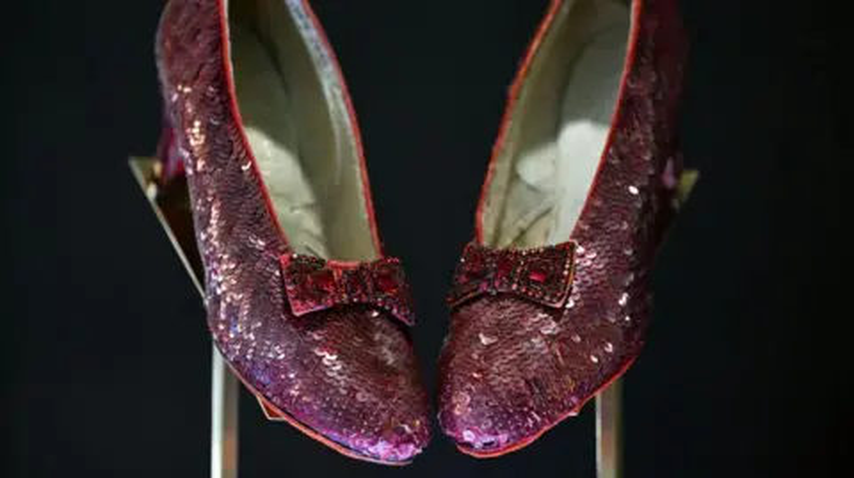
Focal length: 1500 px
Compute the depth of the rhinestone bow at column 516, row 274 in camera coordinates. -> The depth is 61.3 centimeters.
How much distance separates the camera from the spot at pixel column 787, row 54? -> Roughly 81.9 centimeters.
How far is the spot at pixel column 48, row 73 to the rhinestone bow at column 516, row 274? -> ~32.1 centimeters
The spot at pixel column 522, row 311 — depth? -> That's 60.1 centimeters.
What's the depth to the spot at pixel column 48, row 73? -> I'd say 80.1 centimeters.
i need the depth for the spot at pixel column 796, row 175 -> 81.9 centimeters, roughly.
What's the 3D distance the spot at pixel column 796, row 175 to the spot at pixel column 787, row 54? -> That's roughly 6.6 centimeters.
